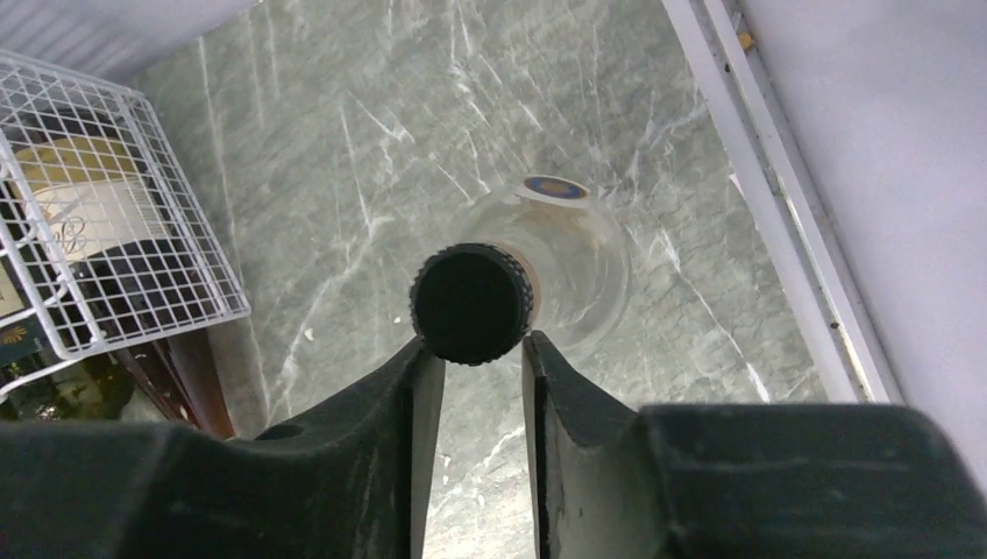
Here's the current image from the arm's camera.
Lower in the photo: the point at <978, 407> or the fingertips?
the point at <978, 407>

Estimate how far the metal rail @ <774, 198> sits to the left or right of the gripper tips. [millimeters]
191 mm to the right

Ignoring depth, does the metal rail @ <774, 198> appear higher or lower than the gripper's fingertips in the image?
higher

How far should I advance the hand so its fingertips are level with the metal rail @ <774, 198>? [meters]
0.181 m

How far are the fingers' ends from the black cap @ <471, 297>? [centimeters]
3.3 cm

